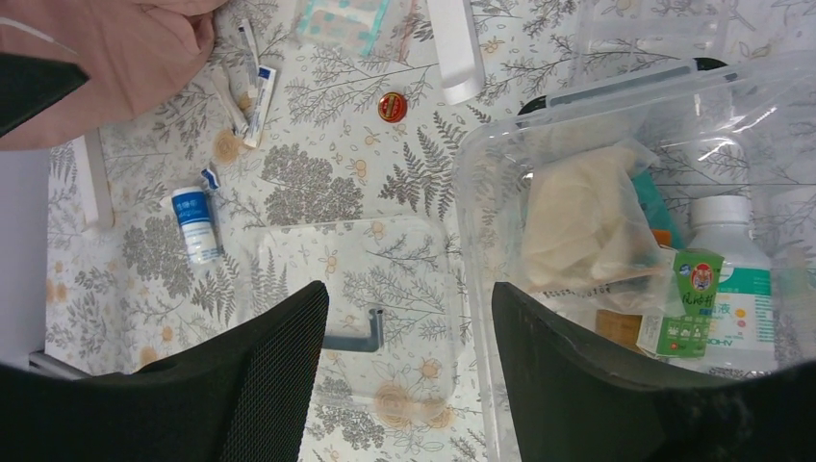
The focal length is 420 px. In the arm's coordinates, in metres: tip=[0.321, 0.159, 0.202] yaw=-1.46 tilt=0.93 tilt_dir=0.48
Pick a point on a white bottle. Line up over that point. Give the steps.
White bottle: at (740, 334)
Going straight down, the gripper lands at: (521, 252)
Gap right in the picture ~ 0.129 m
Gap up in the picture ~ -0.037 m
Picture right, in the arm's axes = (cos(yaw), sin(yaw)) = (cos(-1.46), sin(-1.46)) = (0.111, -0.994)
Picture up, in the arm's axes = (-sin(yaw), cos(yaw)) = (0.994, 0.111)
Move = gap right * picture right + gap up * picture up = 0.129 * (0.111, -0.994) + (-0.037) * (0.994, 0.111) = (-0.022, -0.132) m
Target = tip + move = (0.321, 0.159) + (-0.022, -0.132) = (0.299, 0.027) m
Distance to move = sqrt((-0.022)**2 + (-0.132)**2) = 0.134 m
Lined up to begin with (within 0.02 m)? 0.134 >= 0.02, so no
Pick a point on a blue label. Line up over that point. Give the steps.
Blue label: at (191, 209)
Going straight down, the gripper lands at: (521, 252)
Gap right in the picture ~ -0.343 m
Gap up in the picture ~ 0.039 m
Picture right, in the arm's axes = (cos(yaw), sin(yaw)) = (cos(-1.46), sin(-1.46)) = (0.111, -0.994)
Picture up, in the arm's axes = (-sin(yaw), cos(yaw)) = (0.994, 0.111)
Move = gap right * picture right + gap up * picture up = -0.343 * (0.111, -0.994) + 0.039 * (0.994, 0.111) = (0.001, 0.345) m
Target = tip + move = (0.321, 0.159) + (0.001, 0.345) = (0.322, 0.504) m
Distance to move = sqrt(0.001**2 + 0.345**2) = 0.345 m
Lined up to begin with (within 0.02 m)? 0.345 >= 0.02, so no
